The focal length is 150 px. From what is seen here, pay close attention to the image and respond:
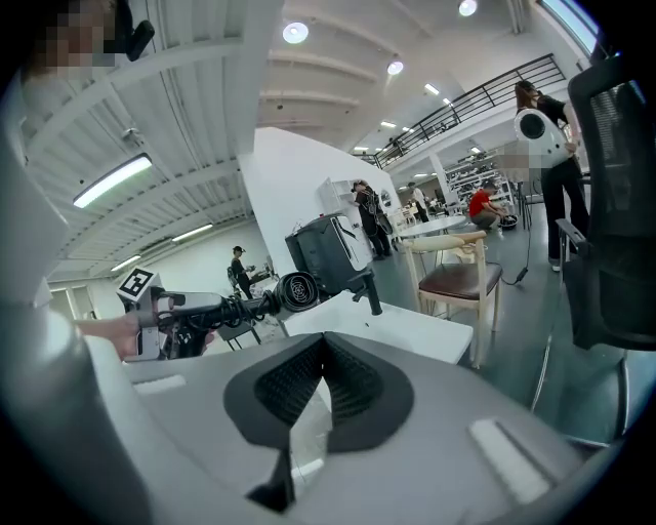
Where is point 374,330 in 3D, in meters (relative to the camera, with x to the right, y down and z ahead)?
(0.204, 0.287, 0.572)

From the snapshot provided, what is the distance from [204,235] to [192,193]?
2212 mm

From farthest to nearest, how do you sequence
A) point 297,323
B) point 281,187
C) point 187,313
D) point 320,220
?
point 281,187, point 320,220, point 297,323, point 187,313

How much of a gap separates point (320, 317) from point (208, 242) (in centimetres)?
517.6

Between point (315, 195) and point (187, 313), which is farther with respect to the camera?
point (315, 195)

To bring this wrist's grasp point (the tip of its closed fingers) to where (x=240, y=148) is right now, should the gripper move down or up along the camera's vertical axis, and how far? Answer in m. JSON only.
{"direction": "up", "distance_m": 1.585}

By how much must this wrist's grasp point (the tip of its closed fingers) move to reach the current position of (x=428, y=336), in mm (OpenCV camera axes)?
(320, 179, 276)

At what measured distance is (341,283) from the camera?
6.187ft

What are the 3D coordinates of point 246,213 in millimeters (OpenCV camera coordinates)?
(-2369, -1382, 4441)

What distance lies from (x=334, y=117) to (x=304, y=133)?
4.340ft

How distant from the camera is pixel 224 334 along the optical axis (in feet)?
5.264

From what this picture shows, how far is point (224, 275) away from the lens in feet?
14.940

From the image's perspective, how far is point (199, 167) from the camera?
6.278 ft

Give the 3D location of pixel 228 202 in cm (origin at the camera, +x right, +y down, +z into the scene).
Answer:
(-255.5, -150.5, 368.4)

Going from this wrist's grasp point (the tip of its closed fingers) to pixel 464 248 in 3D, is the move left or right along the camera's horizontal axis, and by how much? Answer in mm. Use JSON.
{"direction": "right", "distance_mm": 533}

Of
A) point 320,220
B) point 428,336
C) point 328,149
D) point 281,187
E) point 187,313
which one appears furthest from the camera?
point 328,149

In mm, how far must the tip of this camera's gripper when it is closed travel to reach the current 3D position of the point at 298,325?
723

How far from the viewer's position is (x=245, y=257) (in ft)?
15.752

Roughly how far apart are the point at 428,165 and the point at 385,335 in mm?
5968

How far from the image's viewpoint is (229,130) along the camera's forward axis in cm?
153.1

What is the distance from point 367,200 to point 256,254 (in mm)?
3827

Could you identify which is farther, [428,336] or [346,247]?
[346,247]

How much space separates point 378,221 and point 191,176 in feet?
11.136

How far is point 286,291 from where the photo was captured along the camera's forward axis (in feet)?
0.881

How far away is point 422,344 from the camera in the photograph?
0.373 meters

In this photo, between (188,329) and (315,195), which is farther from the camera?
(315,195)

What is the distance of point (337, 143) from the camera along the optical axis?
18.289 ft
